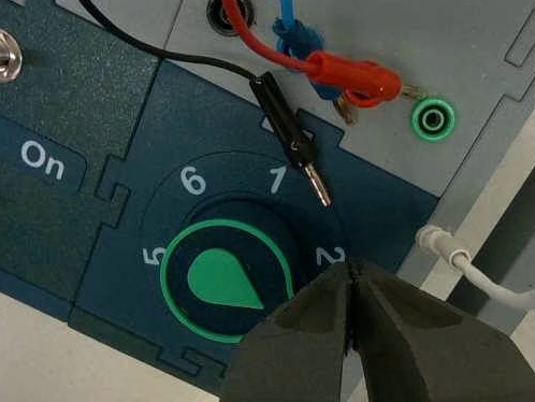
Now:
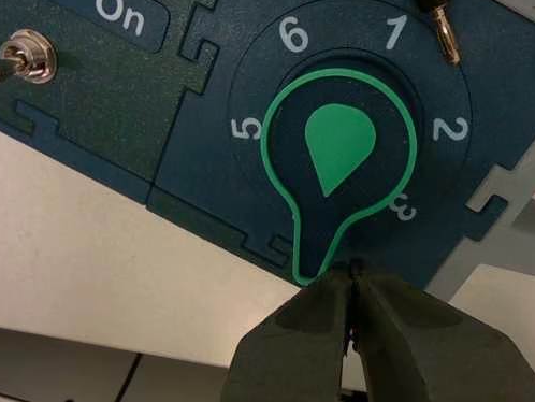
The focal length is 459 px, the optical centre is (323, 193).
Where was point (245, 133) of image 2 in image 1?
[155, 260]
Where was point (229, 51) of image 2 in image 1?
[139, 193]
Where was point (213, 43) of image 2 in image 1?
[125, 186]
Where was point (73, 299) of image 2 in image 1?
[5, 397]
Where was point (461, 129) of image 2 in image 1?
[339, 256]
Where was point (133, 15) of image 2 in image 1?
[54, 163]
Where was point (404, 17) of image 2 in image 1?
[283, 168]
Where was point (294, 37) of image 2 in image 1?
[194, 182]
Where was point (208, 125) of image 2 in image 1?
[123, 253]
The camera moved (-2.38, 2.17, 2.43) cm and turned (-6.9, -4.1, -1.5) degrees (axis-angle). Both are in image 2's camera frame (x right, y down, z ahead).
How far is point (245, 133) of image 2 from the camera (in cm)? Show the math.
In image 1: (155, 260)
Lens distortion: small
Corrected for the turn = (155, 260) rotated by (6.9, 4.1, 1.5) degrees = (192, 200)
Parallax in y = 200 - 133 = 67 px
Pixels from centre = 200 - 193 = 7 px
Depth = (focal length * move down - pixels from centre * move ahead) / parallax = (459 * 2.17 - 7 * 2.43) / 67 = (996.03 - 17.01) / 67 = 979.02 / 67 = 14.6 cm
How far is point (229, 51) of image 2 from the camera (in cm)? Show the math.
In image 1: (139, 193)
Lens distortion: small
Corrected for the turn = (139, 193) rotated by (6.9, 4.1, 1.5) degrees = (176, 134)
Parallax in y = 134 - 51 = 83 px
Pixels from centre = 134 - 193 = -59 px
Depth = (focal length * move down - pixels from centre * move ahead) / parallax = (459 * 2.17 - (-59) * 2.43) / 83 = (996.03 - (-143.37)) / 83 = 1139.4 / 83 = 13.7 cm
